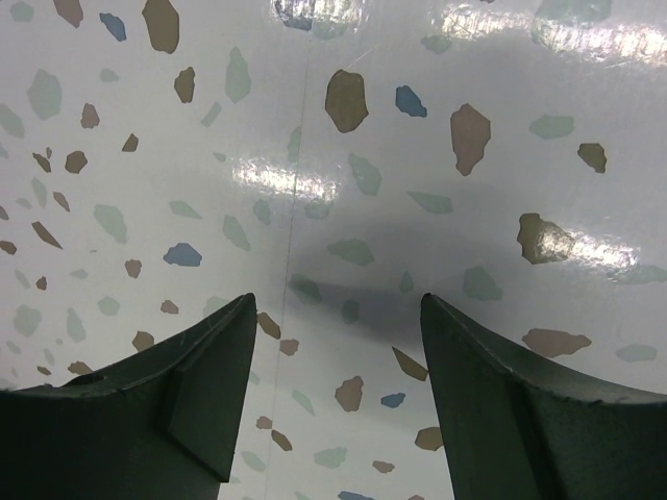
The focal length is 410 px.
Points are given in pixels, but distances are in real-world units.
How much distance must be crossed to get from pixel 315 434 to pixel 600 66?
18.1cm

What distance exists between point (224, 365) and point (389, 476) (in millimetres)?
122

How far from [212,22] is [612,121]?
0.418 ft

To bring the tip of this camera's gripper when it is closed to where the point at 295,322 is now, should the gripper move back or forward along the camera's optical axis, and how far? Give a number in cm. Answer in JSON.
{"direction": "forward", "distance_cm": 2.3}

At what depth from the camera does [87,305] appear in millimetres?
207

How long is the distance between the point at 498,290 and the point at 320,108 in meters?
0.086

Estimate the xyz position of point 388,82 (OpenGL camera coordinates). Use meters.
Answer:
(0.014, 0.054, -0.127)

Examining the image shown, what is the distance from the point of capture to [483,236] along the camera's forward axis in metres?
0.136

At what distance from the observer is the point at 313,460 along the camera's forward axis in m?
0.201

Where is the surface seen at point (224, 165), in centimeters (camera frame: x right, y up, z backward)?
(-4.4, 3.4, -15.4)

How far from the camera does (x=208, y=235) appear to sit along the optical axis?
16.8cm

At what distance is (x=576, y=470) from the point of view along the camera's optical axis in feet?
0.188

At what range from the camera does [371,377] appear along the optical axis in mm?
172

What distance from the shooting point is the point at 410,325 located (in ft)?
0.514

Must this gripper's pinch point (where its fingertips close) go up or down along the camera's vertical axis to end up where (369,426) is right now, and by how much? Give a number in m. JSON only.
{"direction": "down", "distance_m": 0.058}

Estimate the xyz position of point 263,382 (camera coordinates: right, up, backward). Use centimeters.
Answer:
(-3.7, -5.9, -19.1)

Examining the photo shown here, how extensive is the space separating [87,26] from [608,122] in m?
0.178

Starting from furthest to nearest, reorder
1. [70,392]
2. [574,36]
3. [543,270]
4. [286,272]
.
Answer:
[286,272] > [543,270] > [574,36] > [70,392]

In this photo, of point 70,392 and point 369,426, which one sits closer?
point 70,392

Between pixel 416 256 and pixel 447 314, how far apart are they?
3.0 centimetres

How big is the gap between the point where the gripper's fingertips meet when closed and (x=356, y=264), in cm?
1.7

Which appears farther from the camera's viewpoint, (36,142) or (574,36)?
(36,142)

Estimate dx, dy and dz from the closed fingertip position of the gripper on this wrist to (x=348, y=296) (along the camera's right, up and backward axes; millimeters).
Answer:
(4, 2, -10)

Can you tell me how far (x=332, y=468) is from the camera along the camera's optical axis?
0.199 meters

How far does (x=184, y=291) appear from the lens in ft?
0.603

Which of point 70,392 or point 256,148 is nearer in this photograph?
point 70,392

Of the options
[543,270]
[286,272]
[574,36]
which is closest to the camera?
[574,36]
